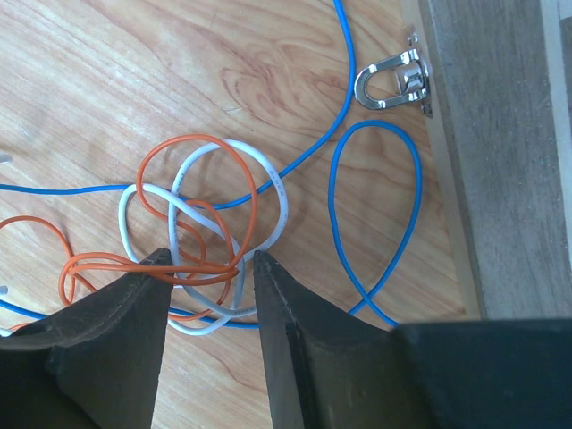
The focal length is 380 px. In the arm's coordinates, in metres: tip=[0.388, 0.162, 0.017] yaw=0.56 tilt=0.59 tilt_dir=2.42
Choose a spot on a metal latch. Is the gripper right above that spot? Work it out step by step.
Metal latch: at (408, 66)
Spot straight below the gripper: (217, 253)
Gap right in the image ≈ 0.060 m
Gap up in the image ≈ 0.069 m
Image right, in the arm's axes = (cos(yaw), sin(yaw)) = (cos(0.56), sin(0.56)) = (0.847, 0.531)
Image up, in the arm's axes = (-sin(yaw), cos(yaw)) = (-0.531, 0.847)
Move = gap right × image right + gap up × image up = 0.060 × (0.847, 0.531) + 0.069 × (-0.531, 0.847) = (0.014, 0.090) m
Target = tip + move = (0.388, 0.162) + (0.014, 0.090) = (0.402, 0.252) m
Distance to move = √(0.014² + 0.090²) = 0.091 m
Lined up (within 0.02 m)? 0.091 ≥ 0.02, so no
